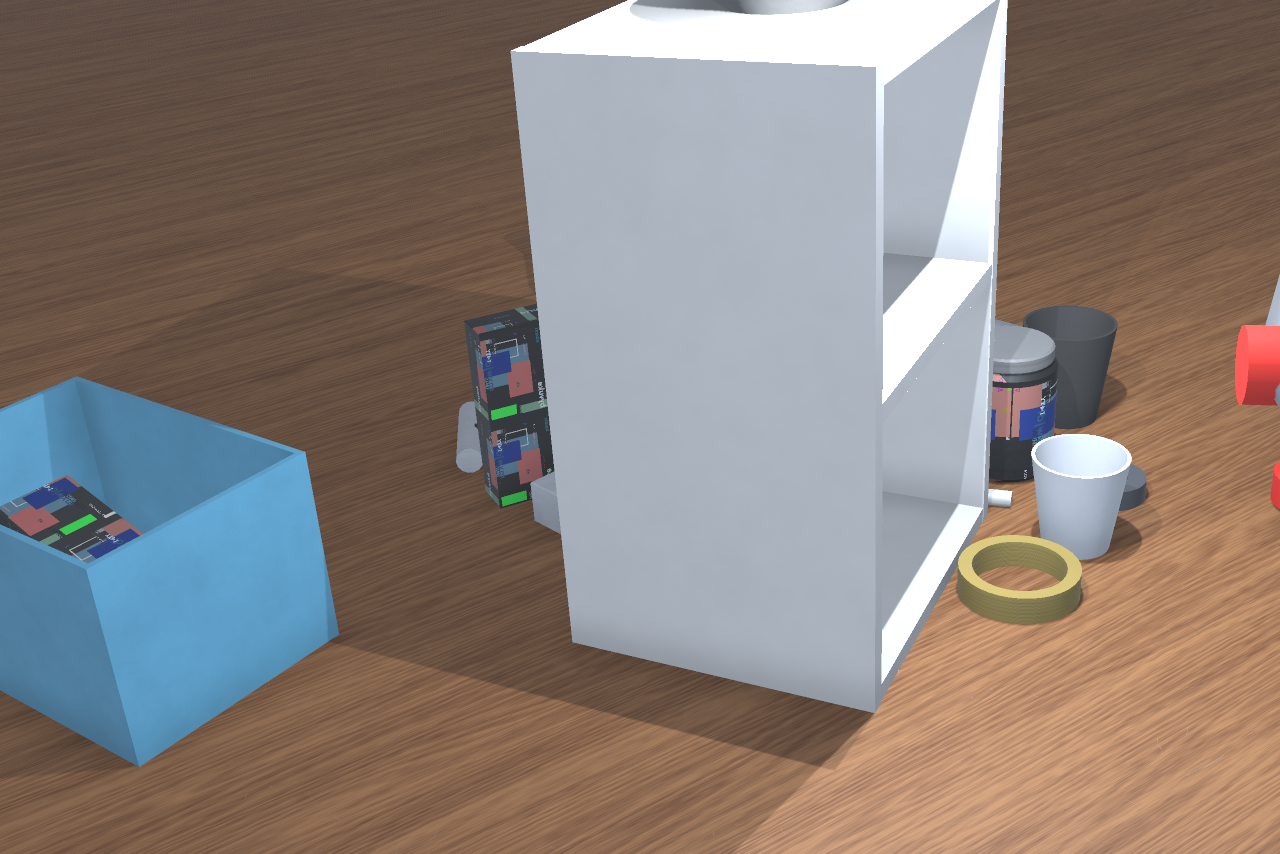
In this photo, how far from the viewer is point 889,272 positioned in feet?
4.04

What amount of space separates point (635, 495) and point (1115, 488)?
0.41 m

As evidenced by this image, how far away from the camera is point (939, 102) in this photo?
1.20m

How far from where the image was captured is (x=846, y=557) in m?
1.06

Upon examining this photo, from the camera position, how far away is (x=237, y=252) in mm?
2151

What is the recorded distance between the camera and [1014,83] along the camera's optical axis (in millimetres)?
2706

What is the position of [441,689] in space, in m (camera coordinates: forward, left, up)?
(1.170, 0.154, -0.203)

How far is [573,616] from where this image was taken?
120.3cm

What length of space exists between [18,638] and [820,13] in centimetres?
75.4

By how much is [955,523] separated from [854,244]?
43.4cm

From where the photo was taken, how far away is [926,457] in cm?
133.8

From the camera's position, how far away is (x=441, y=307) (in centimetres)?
190.3

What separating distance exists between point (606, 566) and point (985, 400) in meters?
0.37

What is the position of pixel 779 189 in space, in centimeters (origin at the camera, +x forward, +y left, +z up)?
(96.1, -8.9, 15.1)

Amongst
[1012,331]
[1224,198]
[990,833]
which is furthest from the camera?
[1224,198]

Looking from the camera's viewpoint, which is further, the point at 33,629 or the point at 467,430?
the point at 467,430

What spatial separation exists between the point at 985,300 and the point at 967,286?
0.07m

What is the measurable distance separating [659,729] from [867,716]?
152 mm

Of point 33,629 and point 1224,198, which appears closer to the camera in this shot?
point 33,629

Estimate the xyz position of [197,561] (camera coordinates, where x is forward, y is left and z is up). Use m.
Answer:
(1.111, 0.326, -0.099)

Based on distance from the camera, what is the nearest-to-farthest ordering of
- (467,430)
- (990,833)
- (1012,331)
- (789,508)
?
(990,833) → (789,508) → (1012,331) → (467,430)

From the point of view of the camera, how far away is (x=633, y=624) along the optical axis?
117.7cm
